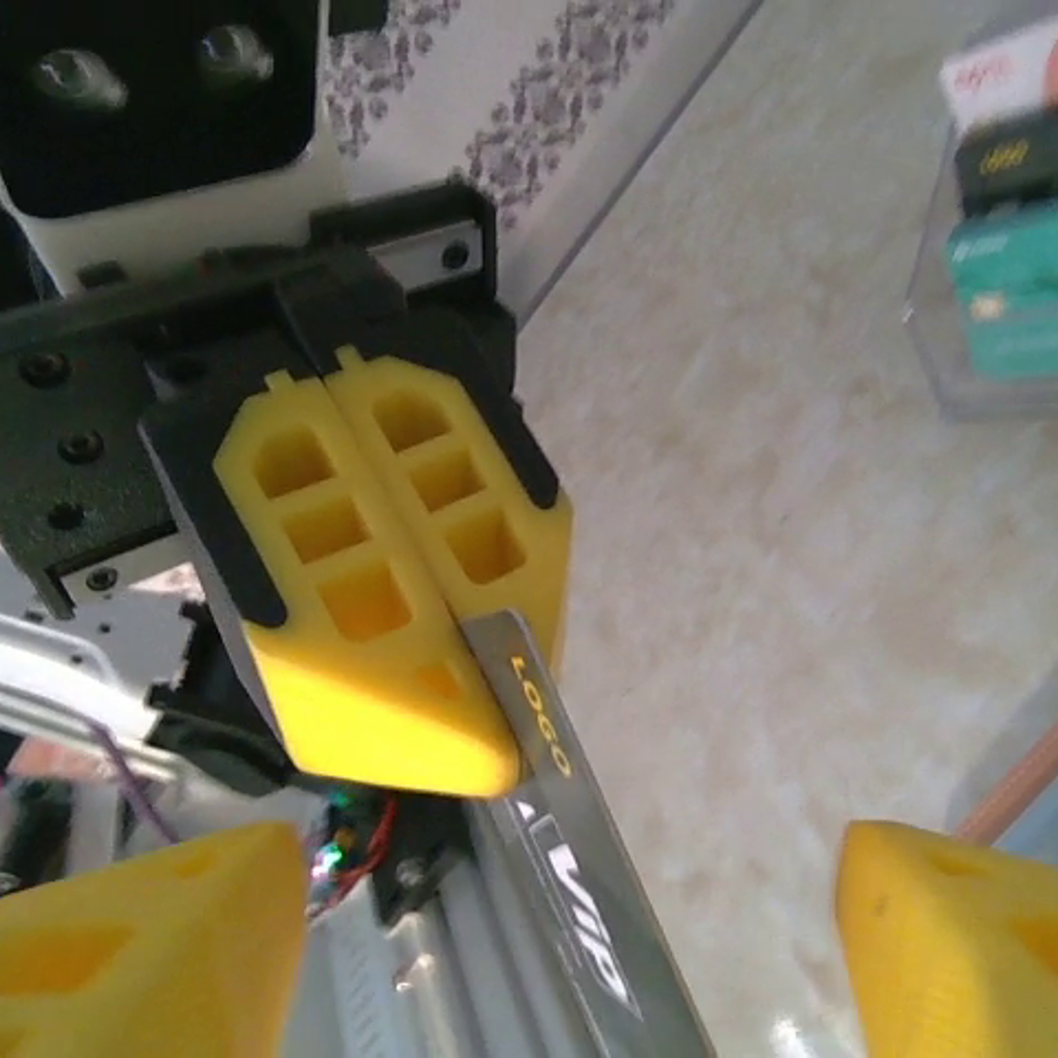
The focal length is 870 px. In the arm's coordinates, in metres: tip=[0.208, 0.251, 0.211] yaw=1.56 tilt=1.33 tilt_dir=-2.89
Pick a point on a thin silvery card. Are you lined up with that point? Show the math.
Thin silvery card: at (567, 865)
Where the gripper would land if it went straight down: (635, 891)
Error right in the image ~ -0.016 m
Error up in the image ~ 0.010 m
Image right, in the arm's axes = (cos(yaw), sin(yaw)) = (cos(1.56), sin(1.56)) = (0.011, 1.000)
Image up, in the arm's axes = (-sin(yaw), cos(yaw)) = (-1.000, 0.011)
Move = error right * image right + error up * image up = -0.016 * (0.011, 1.000) + 0.010 * (-1.000, 0.011) = (-0.010, -0.016) m
New position = tip + move = (0.208, 0.251) + (-0.010, -0.016) = (0.198, 0.235) m
Length of the move = sqrt((-0.010)**2 + (-0.016)**2) = 0.019 m
Lined up (within 0.02 m)? 0.019 < 0.02, so yes
